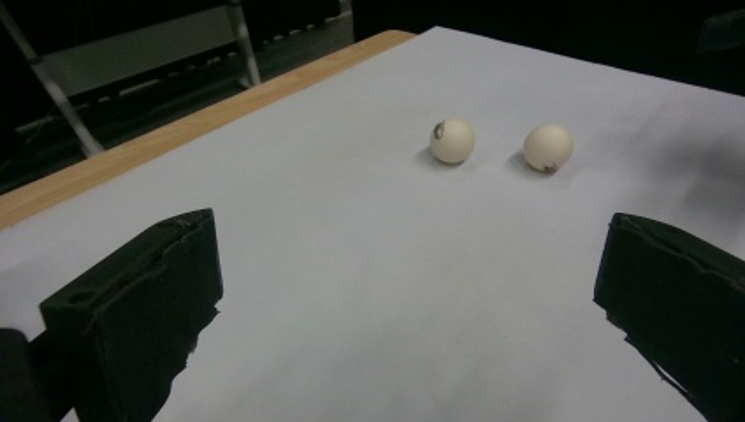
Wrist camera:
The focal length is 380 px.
Q1. If you trim the photo inward from its left edge, which gets cut off first, the white ball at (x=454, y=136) or the wooden strip?
A. the wooden strip
B. the white ball
A1. A. the wooden strip

Q2. From the camera's view, which of right or left makes the statement 'the wooden strip lies to the ___ of the white ball' true?
A. right
B. left
A2. B. left

